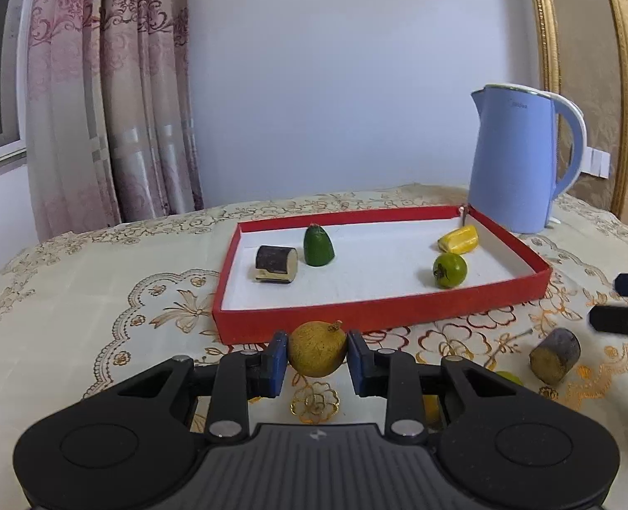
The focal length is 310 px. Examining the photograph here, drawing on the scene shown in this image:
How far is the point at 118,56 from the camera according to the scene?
0.572 meters

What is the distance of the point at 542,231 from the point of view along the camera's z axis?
1.348ft

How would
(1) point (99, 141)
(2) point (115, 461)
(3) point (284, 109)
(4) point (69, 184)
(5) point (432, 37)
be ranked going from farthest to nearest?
(3) point (284, 109) > (5) point (432, 37) > (1) point (99, 141) > (4) point (69, 184) > (2) point (115, 461)

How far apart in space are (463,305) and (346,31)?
40.58 inches

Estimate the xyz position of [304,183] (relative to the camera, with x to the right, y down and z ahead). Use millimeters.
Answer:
(-38, -274, 1165)

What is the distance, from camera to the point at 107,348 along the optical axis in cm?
22.3

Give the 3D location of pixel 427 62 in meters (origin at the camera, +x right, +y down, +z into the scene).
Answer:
(0.378, -0.646, 0.842)

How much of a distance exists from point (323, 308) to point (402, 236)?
20.9 cm

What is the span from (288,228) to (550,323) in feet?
1.041

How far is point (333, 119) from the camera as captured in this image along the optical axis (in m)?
1.033

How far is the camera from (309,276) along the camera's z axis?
1.037 feet

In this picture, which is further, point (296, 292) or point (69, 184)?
point (69, 184)

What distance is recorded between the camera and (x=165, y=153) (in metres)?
0.919

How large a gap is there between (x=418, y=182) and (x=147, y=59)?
1030 millimetres

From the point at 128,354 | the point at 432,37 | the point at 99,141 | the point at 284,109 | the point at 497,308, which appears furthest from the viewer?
the point at 284,109

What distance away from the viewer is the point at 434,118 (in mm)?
946

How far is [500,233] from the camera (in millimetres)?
327

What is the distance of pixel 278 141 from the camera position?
110.8cm

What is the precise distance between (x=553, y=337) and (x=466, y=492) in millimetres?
198

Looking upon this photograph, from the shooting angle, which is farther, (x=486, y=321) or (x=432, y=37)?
(x=432, y=37)

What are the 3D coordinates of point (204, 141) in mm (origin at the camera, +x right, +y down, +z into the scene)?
(-449, -465, 1156)

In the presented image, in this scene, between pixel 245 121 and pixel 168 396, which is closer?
pixel 168 396

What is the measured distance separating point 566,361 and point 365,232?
0.285m
